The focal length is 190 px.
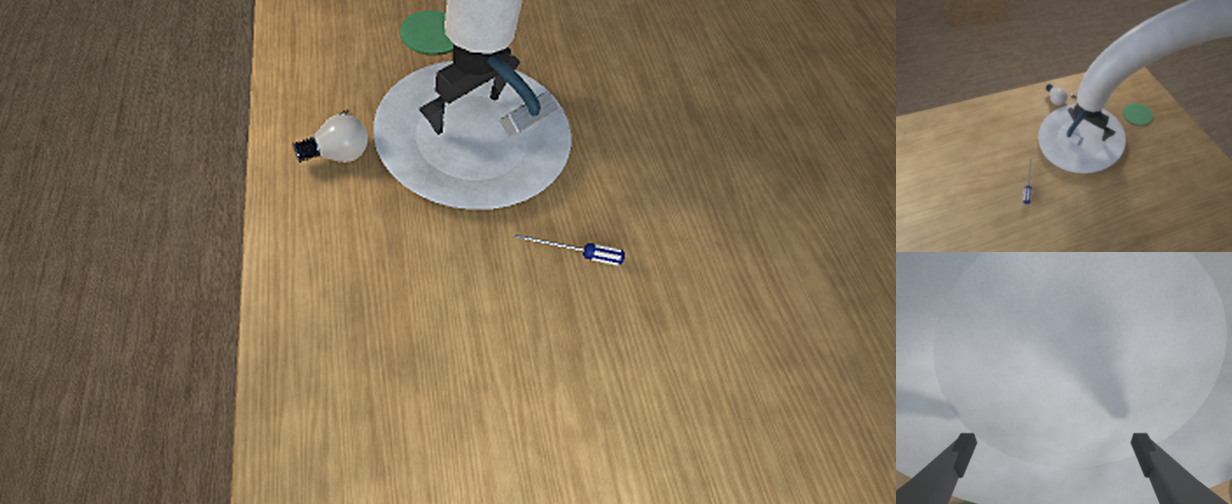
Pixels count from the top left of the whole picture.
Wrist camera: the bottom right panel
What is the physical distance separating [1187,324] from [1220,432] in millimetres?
74

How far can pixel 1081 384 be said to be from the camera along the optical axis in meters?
0.098

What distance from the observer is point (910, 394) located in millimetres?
92

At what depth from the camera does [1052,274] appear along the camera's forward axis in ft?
0.227

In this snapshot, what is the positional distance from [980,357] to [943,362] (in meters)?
0.019

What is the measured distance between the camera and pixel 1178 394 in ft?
0.343

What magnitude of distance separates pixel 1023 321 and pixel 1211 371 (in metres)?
0.093

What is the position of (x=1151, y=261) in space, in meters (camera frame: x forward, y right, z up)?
(0.069, 0.030, 0.041)

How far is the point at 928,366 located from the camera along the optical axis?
0.286 feet

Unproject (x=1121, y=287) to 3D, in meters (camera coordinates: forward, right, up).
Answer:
(0.073, 0.021, 0.034)

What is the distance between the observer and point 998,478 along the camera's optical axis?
13.5 centimetres

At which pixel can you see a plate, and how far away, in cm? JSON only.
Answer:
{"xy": [1059, 333], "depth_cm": 8.2}

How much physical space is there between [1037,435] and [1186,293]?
103 mm

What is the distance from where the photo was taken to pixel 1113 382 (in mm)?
98

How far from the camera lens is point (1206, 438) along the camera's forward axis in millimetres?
119
